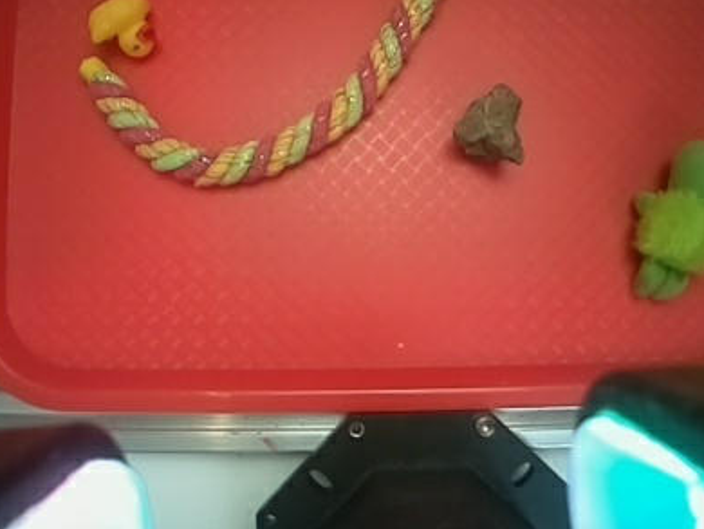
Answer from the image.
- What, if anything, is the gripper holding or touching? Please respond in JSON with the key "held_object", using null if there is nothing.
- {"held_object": null}
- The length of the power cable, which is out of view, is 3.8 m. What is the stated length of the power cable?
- The stated length of the power cable is 3.8 m.
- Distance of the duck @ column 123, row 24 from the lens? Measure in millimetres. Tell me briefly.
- The duck @ column 123, row 24 appears at a camera distance of 276 mm.
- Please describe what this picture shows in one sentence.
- The picture shows a red tray, viewed from above, containing a multicoloured twisted rope-like item, a small yellow toy duck, a brownish rock and a fuzzy green toy, with parts of a gripper visible at the bottom edge.
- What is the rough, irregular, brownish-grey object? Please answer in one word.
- Rock
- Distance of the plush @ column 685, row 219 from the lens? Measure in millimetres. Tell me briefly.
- The camera sees the plush @ column 685, row 219 at a depth of 262 mm.
